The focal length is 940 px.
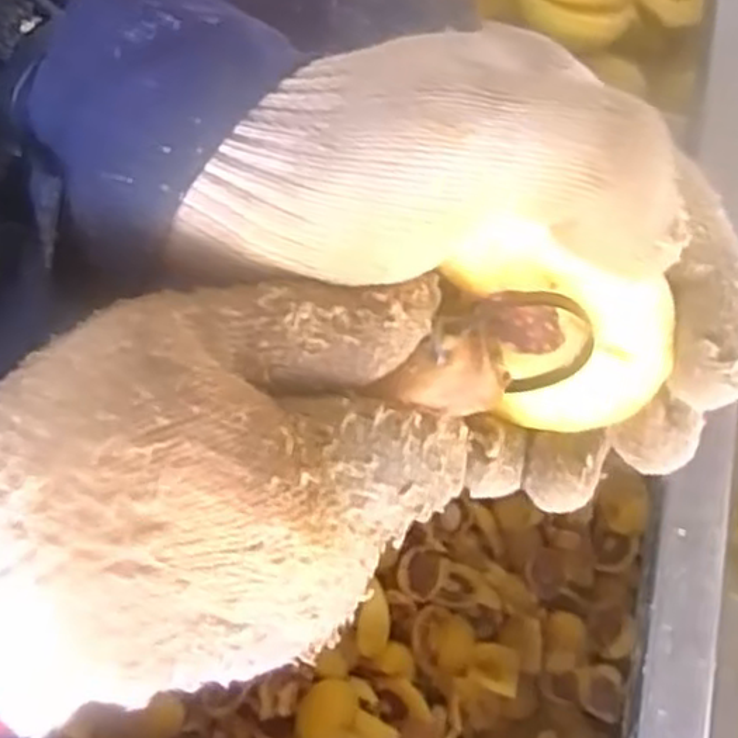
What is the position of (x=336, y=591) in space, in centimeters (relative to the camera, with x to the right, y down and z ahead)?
(-0.8, 4.8, 20.9)

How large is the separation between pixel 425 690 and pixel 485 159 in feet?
1.38

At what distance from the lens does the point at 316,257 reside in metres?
0.21

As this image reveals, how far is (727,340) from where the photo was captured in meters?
0.21

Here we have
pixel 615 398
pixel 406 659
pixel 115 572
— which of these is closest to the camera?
pixel 115 572

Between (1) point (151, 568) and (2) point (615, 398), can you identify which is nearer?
(1) point (151, 568)

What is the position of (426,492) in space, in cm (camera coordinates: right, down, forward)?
(1.3, 2.8, 22.0)

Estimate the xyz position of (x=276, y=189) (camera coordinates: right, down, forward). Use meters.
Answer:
(-0.021, -0.040, 0.205)

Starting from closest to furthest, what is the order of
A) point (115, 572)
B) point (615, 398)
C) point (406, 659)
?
point (115, 572) < point (615, 398) < point (406, 659)

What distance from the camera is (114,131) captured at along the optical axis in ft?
0.70

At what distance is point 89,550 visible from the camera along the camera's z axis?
19.3 cm

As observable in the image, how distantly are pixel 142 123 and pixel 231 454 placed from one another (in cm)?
8.0

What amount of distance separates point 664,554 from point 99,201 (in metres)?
0.21

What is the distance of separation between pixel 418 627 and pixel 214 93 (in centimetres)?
39.6

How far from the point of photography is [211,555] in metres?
0.19

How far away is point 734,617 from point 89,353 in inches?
10.70

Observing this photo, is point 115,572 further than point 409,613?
No

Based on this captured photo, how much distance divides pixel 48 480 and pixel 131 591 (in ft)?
0.09

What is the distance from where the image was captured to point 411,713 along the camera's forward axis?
52.7 centimetres

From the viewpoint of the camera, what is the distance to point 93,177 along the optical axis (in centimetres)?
22.3

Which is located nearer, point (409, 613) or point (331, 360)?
point (331, 360)

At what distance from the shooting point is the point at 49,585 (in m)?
0.19

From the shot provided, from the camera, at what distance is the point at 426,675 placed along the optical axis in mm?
542
